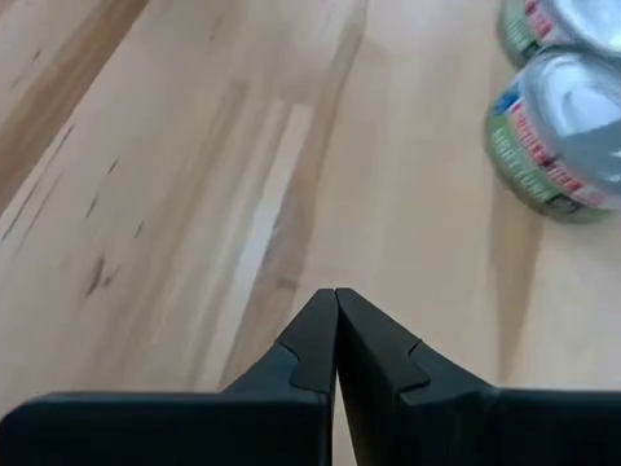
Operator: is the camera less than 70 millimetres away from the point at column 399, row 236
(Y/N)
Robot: N
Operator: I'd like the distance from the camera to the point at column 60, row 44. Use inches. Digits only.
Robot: 6.3
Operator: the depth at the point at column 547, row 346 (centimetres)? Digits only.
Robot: 17.1
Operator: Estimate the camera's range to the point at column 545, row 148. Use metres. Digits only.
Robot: 0.179
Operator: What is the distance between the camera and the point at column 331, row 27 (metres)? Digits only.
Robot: 0.207
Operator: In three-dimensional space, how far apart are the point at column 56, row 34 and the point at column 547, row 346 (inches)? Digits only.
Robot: 9.2
